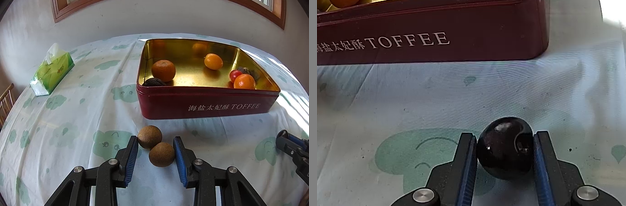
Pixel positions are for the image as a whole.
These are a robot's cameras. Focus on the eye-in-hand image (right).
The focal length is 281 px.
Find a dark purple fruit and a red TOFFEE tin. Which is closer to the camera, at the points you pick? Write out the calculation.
Dark purple fruit: at (506, 147), depth ~ 10.9 cm
Red TOFFEE tin: at (423, 42), depth ~ 16.4 cm
Depths: 10.9 < 16.4
Answer: dark purple fruit
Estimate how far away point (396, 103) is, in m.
0.16
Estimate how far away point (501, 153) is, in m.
0.11
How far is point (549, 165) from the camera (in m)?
0.09
